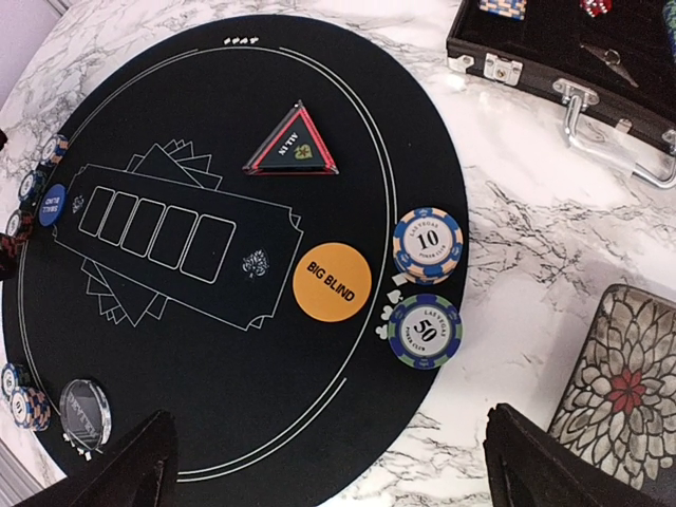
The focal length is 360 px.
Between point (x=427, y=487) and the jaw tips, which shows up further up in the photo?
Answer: the jaw tips
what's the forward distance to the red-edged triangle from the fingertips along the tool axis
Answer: about 20 cm
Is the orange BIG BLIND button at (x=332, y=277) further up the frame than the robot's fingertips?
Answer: yes
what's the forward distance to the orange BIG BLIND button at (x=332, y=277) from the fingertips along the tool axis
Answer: about 13 cm
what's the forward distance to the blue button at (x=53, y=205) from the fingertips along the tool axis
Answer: about 24 cm
